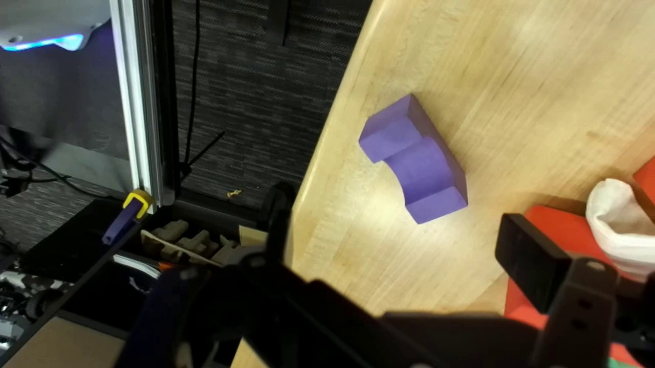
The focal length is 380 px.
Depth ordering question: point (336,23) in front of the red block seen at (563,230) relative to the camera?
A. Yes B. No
B.

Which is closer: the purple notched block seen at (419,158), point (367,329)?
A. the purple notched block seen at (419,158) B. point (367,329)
B.

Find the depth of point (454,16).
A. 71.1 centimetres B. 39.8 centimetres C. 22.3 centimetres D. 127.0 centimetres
C.

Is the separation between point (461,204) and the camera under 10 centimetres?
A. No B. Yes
A.

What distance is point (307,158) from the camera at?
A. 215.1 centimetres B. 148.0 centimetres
B.

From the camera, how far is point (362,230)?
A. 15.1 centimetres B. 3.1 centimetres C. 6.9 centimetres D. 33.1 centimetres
D.

